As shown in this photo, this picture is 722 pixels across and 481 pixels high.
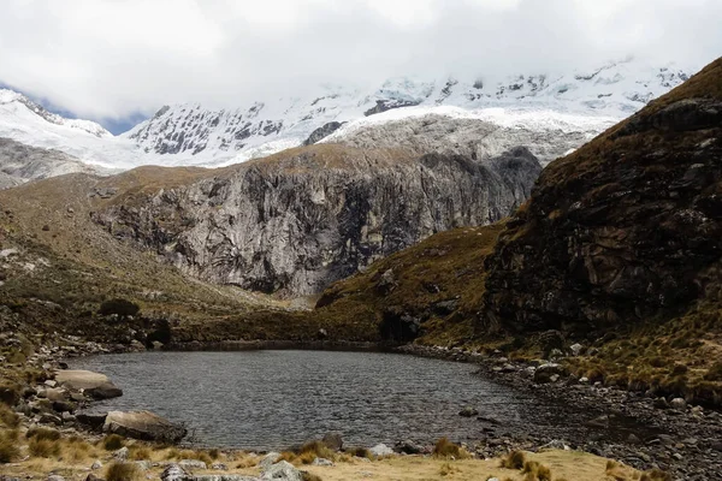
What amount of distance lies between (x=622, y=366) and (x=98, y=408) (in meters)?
45.2

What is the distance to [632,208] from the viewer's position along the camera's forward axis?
71125 millimetres

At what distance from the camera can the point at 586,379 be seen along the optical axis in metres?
52.1

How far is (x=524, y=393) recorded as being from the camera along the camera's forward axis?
49844 mm

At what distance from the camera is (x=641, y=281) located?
66625 mm

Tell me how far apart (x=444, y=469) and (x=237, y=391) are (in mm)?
32514

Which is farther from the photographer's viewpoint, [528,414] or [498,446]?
[528,414]

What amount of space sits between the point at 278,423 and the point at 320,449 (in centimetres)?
1138

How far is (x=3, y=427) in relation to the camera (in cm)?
2417

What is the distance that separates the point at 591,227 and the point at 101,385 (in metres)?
62.0

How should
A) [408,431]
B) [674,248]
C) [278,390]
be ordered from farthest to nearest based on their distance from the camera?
1. [674,248]
2. [278,390]
3. [408,431]

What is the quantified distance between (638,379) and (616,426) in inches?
477

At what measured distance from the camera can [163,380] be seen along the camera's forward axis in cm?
5784

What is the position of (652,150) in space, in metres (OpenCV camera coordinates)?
(38.24, -11.75, 72.69)

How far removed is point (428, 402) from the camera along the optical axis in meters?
46.5

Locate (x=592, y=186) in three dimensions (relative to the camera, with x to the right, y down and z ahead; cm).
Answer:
(3278, -758, 7850)

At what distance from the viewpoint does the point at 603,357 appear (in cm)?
5856

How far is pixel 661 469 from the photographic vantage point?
25953 millimetres

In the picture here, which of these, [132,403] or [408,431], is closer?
[408,431]

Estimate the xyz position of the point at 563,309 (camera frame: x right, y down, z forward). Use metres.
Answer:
(28.37, 9.68, 77.62)

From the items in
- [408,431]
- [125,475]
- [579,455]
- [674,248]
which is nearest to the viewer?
[125,475]

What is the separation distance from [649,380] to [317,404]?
2668 centimetres
